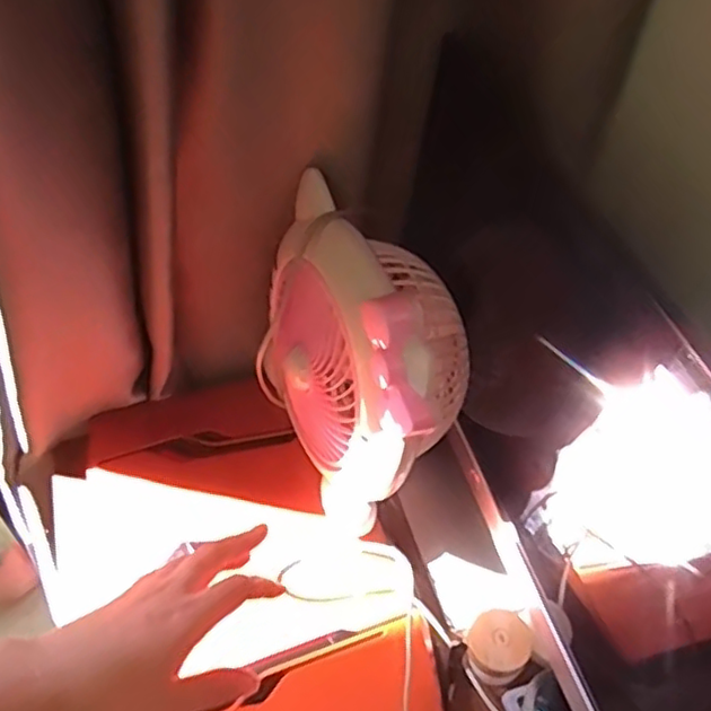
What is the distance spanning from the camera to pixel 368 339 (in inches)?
20.49

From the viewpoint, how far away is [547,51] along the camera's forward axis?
575 mm

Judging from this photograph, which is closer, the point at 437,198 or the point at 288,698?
the point at 288,698

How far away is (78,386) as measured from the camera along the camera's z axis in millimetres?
669

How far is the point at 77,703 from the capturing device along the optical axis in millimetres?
352

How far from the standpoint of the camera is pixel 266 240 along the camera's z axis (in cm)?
66.4

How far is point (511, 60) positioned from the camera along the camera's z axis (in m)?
0.588

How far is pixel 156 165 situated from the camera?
0.506 metres

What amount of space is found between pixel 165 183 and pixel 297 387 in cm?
20.5

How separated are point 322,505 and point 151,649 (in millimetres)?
314

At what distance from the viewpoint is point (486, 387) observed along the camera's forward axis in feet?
2.309

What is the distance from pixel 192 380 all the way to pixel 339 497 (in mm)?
217

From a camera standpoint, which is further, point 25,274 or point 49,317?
point 49,317

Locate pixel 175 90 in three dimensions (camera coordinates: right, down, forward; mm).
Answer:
(-124, -183, 489)

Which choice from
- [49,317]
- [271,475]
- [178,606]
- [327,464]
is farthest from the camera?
[271,475]

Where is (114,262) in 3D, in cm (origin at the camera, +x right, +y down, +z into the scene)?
(-18.8, -7.3, 55.3)

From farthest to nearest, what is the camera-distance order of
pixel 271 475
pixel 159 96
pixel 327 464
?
pixel 271 475 > pixel 327 464 > pixel 159 96

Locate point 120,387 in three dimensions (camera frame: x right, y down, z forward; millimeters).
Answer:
(-235, 32, 708)

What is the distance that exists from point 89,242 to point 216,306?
7.63 inches

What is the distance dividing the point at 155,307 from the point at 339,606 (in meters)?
0.314

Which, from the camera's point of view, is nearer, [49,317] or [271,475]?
[49,317]

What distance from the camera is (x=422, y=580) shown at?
2.207ft

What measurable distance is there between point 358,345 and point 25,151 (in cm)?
25.6
